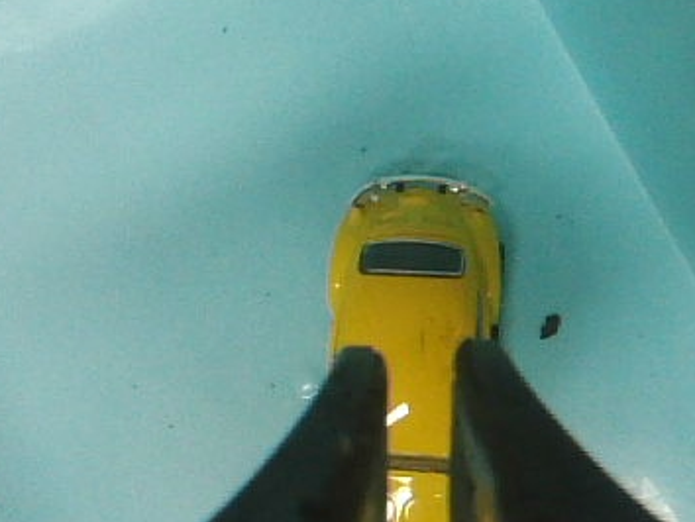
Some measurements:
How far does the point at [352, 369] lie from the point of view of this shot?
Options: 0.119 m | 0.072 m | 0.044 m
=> 0.119 m
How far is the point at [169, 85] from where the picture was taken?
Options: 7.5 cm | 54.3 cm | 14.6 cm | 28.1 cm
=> 28.1 cm
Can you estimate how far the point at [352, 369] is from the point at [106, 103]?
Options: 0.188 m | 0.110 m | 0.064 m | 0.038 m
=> 0.188 m
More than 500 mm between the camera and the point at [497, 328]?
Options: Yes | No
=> No
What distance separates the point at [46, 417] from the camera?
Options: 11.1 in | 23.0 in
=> 11.1 in
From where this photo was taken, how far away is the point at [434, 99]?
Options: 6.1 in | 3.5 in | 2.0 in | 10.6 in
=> 10.6 in
